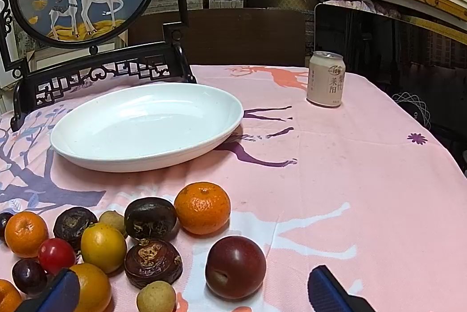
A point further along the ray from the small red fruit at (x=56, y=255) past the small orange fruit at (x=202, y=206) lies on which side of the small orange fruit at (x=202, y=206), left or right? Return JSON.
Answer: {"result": "right"}
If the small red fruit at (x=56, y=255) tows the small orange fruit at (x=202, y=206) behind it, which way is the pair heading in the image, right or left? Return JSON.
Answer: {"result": "left"}
